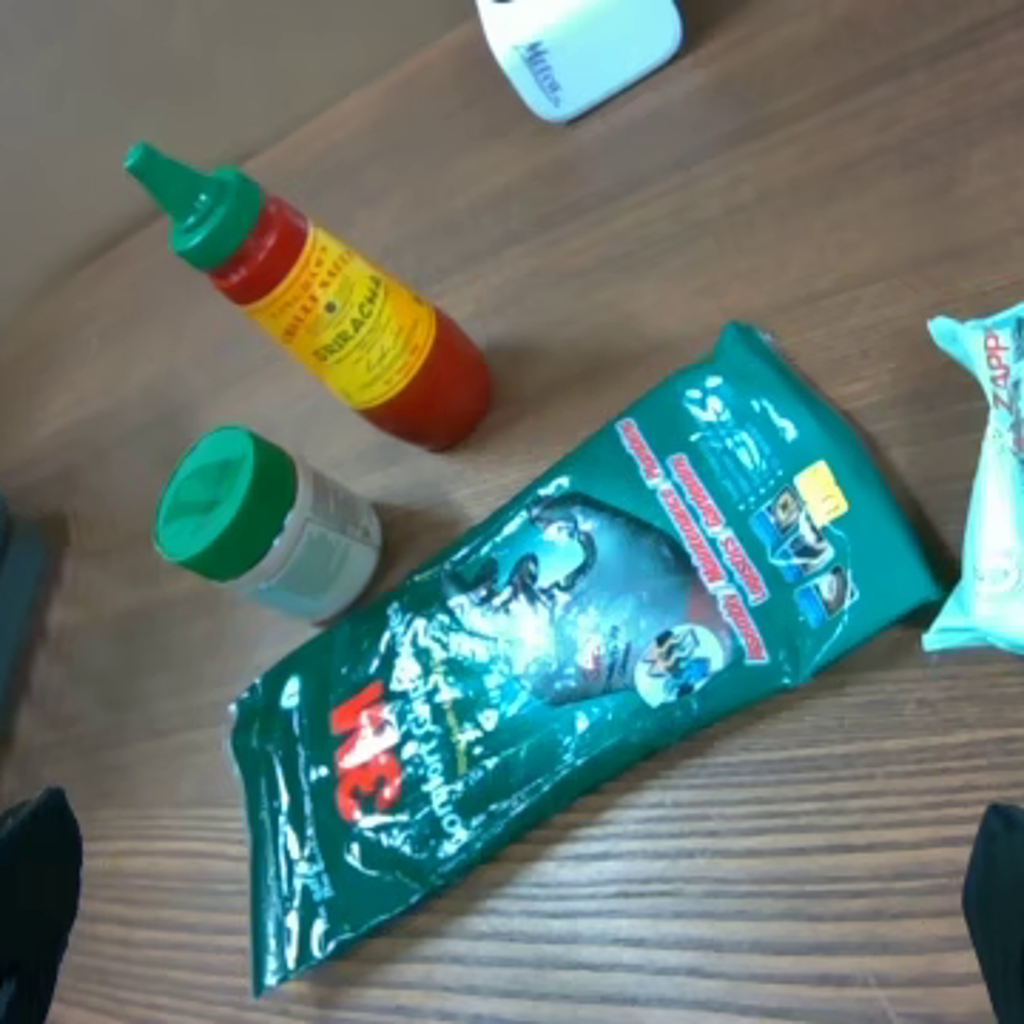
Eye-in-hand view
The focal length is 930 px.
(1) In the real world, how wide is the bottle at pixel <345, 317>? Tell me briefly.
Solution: Around 1.8 inches, I'd say.
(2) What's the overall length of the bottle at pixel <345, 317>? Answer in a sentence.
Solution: It comes to about 7.0 inches.
